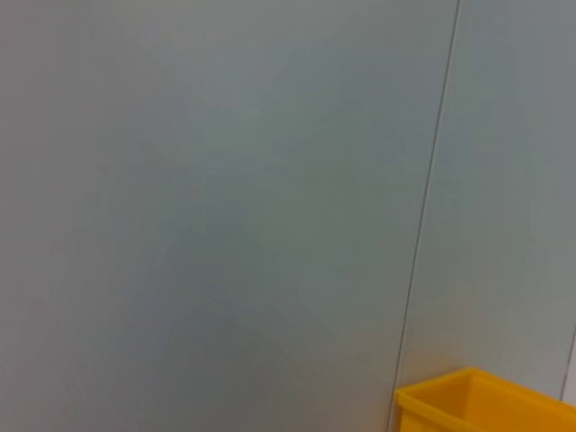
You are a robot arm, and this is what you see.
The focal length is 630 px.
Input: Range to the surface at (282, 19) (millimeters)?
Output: Approximately 416 mm
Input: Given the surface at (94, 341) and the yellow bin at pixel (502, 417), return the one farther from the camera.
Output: The yellow bin at pixel (502, 417)
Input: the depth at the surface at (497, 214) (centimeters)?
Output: Approximately 66.5 cm
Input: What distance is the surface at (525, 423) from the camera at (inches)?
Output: Approximately 25.1 in
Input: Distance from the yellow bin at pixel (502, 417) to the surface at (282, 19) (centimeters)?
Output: Approximately 46.1 cm
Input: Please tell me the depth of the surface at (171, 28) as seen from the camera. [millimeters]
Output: Approximately 363 mm
